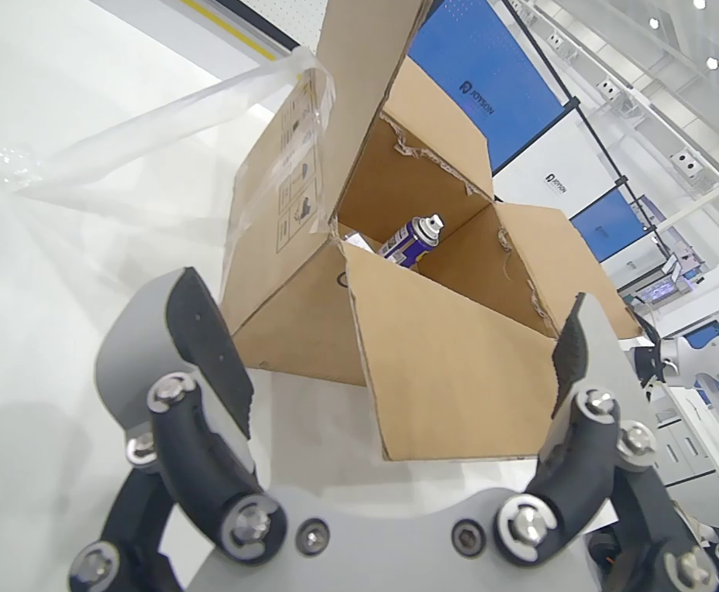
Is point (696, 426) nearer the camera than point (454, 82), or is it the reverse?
point (696, 426)
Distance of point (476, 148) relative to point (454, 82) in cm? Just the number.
248.4
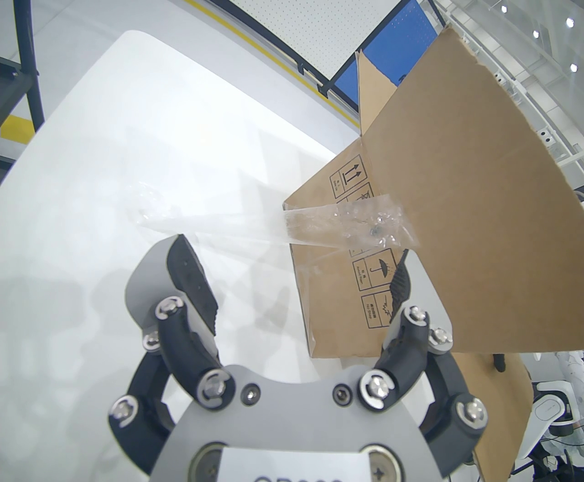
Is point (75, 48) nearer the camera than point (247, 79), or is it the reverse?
point (75, 48)
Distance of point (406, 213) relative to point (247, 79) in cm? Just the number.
182.2
